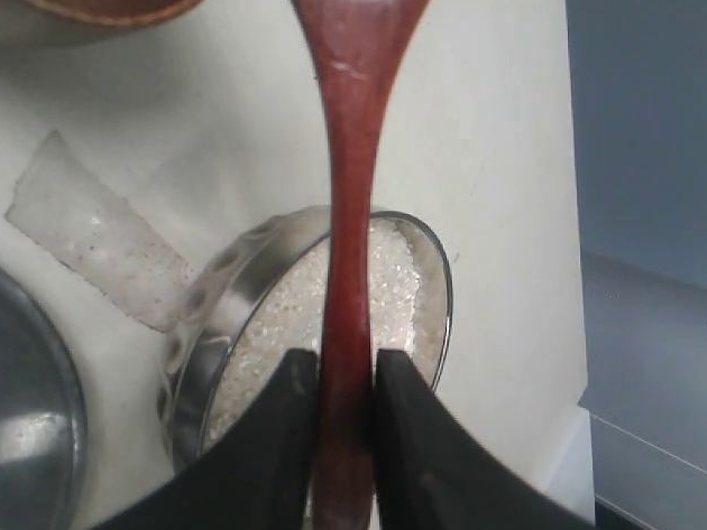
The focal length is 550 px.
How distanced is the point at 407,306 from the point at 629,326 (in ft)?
3.363

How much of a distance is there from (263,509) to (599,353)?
136.0 cm

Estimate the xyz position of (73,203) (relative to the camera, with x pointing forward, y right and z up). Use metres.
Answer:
(0.182, -0.092, 0.020)

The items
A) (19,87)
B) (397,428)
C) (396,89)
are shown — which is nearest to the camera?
(397,428)

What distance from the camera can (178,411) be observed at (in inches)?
6.94

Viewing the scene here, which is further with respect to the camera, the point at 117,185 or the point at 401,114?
the point at 401,114

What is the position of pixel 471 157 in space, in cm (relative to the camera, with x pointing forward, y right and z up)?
(36.3, 7.8, 7.1)

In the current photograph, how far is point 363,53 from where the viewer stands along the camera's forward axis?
0.093m

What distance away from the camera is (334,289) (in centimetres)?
10.3

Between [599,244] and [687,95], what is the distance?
1.195 ft

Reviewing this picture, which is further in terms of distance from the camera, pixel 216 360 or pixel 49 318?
pixel 49 318

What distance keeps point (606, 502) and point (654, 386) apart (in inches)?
33.25

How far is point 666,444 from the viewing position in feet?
4.687

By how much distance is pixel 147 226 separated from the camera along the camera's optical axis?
20.4 centimetres

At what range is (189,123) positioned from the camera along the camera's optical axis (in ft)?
0.669

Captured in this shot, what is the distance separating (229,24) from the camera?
205 mm

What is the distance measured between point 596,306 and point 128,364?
3.588 ft

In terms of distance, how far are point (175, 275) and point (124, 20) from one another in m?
0.133

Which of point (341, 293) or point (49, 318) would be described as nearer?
point (341, 293)

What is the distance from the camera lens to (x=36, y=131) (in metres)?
0.167

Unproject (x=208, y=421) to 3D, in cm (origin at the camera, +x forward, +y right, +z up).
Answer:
(17.0, -4.4, -4.7)

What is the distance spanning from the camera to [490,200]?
1.312 feet

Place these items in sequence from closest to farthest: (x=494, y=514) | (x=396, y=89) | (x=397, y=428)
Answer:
(x=494, y=514)
(x=397, y=428)
(x=396, y=89)
